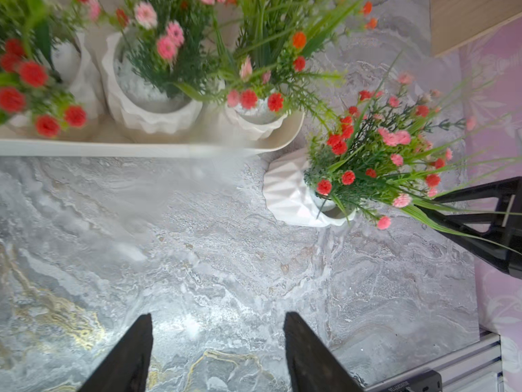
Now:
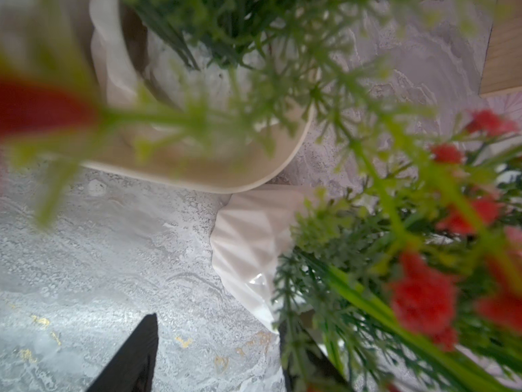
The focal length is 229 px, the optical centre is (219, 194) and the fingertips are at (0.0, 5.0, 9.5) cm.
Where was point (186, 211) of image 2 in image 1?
[246, 178]
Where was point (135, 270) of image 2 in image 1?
[227, 215]
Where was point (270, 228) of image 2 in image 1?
[296, 167]
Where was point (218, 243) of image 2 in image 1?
[269, 190]
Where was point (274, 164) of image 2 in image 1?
[289, 136]
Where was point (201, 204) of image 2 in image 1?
[253, 173]
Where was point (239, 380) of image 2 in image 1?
[299, 279]
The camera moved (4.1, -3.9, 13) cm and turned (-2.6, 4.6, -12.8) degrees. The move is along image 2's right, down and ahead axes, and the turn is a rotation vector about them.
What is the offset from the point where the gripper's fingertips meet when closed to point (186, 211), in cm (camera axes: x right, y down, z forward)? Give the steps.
Same point in image 1: (246, 178)
Lens distortion: small
Without the rotation = (246, 178) rotated by (2.6, -4.6, 12.8) degrees = (232, 172)
Shift in x = 232 − 186 = 46 px
Pixels from centre = 232 − 219 = 13 px
Depth = (focal length × move right − pixels from centre × move ahead) / shift = (229 × 4.1 − 13 × 13) / 46 = (938.9 − 169) / 46 = 769.9 / 46 = 16.7 cm
Right of the camera = (x − centre x) × depth / focal length = (186 − 219) × 16.7 / 229 = -2.4 cm
Down from the camera = (y − centre y) × depth / focal length = (211 − 194) × 16.7 / 229 = 1.2 cm
Offset = (right, down, depth) − fingertips = (-2.4, 1.2, 16.7) − (0.0, 5.0, 9.5) = (-2.4, -3.8, 7.2) cm
Between the fingers? no
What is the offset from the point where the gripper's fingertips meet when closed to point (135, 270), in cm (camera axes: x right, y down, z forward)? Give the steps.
Same point in image 1: (227, 215)
Lens distortion: small
Without the rotation = (227, 215) rotated by (2.6, -4.6, 12.8) degrees = (205, 204)
Shift in x = 205 − 135 = 70 px
Pixels from centre = 205 − 219 = -14 px
Depth = (focal length × move right − pixels from centre × move ahead) / shift = (229 × 4.1 − (-14) × 13) / 70 = (938.9 − (-182)) / 70 = 1120.9 / 70 = 16.0 cm
Right of the camera ≈ -5.9 cm
Down from the camera ≈ 5.0 cm
Offset = (right, down, depth) − fingertips = (-5.9, 5.0, 16.0) − (0.0, 5.0, 9.5) = (-5.9, 0.0, 6.5) cm
Between the fingers? no
